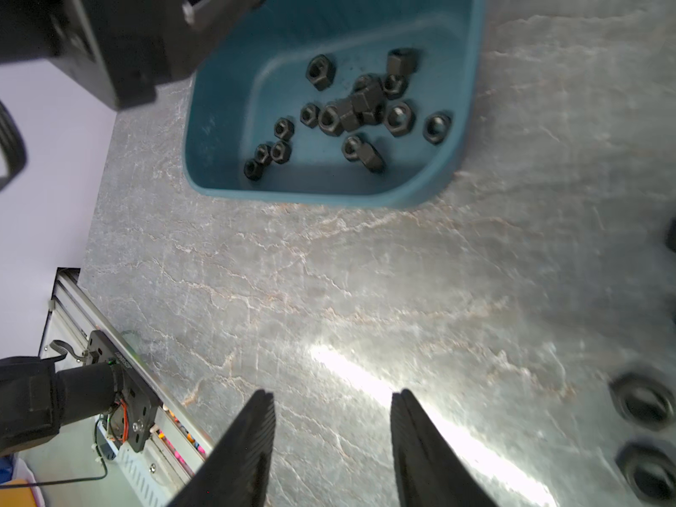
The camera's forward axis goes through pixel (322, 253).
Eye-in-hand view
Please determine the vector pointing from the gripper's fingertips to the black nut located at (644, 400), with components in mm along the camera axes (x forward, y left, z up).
(42, -153, -19)
